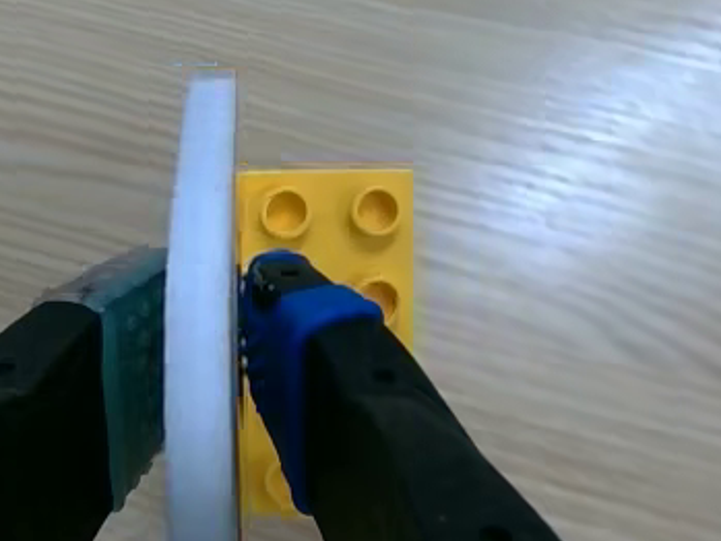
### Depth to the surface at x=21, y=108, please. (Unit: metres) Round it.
0.21 m

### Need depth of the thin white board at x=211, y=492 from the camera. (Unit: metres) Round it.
0.07 m

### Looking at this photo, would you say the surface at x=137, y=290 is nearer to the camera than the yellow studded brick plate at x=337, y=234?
yep

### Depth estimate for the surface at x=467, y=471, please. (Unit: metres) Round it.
0.07 m

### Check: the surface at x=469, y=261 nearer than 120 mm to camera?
nope

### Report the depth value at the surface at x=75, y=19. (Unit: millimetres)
218 mm

